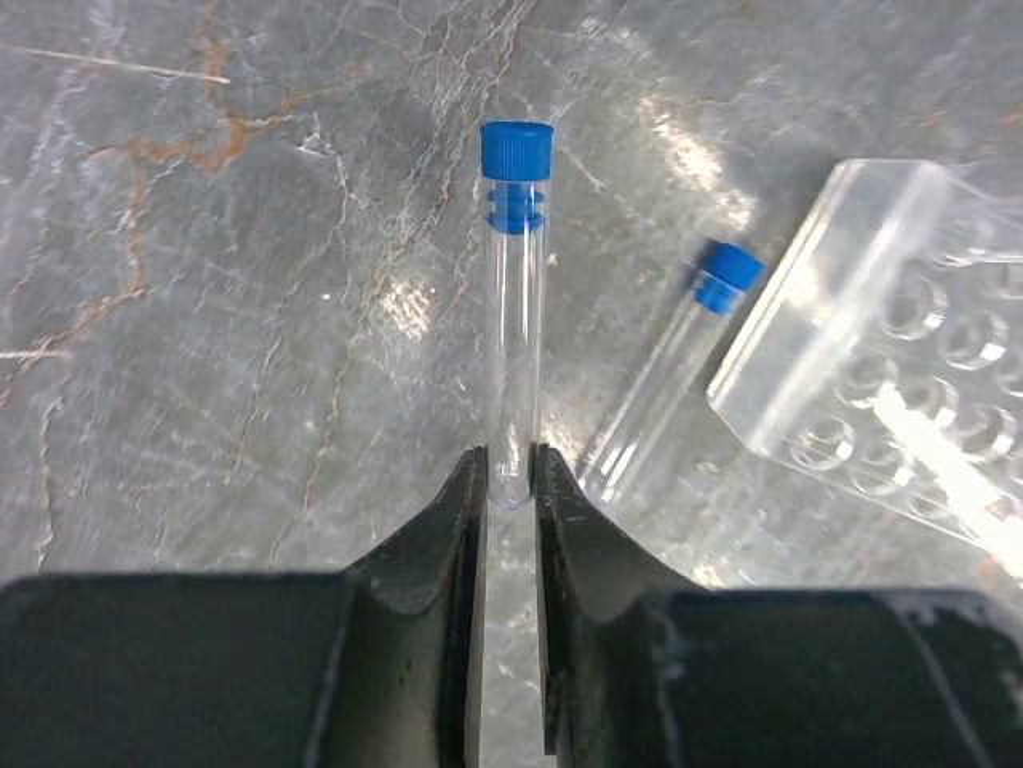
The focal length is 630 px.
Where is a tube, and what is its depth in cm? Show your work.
Location: (700, 319)
Endpoints: (648, 362), (688, 386)
Size in pixels = √((688 − 648)² + (386 − 362)²) = 47 px
Physical size ≈ 1.4 cm
Depth = focal length × physical size ÷ size in pixels = 630 × 1.4 ÷ 47 = 18.8 cm
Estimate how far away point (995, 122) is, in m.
0.163
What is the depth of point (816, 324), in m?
0.179
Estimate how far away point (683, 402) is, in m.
0.187
